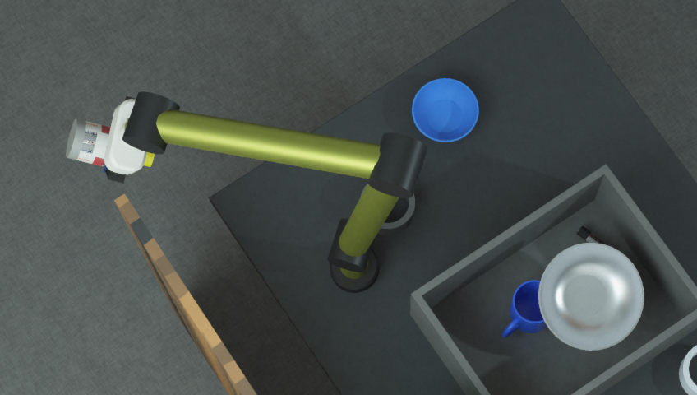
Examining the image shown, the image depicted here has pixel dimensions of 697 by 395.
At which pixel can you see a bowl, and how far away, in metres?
[445, 110], 3.509 metres

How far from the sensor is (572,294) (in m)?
3.327

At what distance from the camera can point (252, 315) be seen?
405.3 centimetres

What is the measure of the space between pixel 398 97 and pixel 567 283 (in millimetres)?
474

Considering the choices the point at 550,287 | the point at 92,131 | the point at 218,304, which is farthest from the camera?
the point at 218,304

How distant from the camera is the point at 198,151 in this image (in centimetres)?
415.0

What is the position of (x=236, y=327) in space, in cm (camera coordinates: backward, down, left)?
(-404.8, 26.9, 23.3)

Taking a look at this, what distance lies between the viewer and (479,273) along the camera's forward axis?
133.92 inches

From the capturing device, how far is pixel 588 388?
10.509 feet

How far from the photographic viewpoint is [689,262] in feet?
11.249

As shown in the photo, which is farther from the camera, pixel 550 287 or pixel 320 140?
pixel 550 287

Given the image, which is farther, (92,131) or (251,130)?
(92,131)

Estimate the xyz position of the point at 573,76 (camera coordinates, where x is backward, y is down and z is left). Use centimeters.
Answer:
(-352.4, -21.9, -40.6)

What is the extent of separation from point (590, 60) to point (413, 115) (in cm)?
34.3

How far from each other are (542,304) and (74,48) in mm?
1402

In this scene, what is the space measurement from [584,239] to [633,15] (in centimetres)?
92.8

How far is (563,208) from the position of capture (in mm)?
3348

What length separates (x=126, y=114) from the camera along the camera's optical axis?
297.7cm
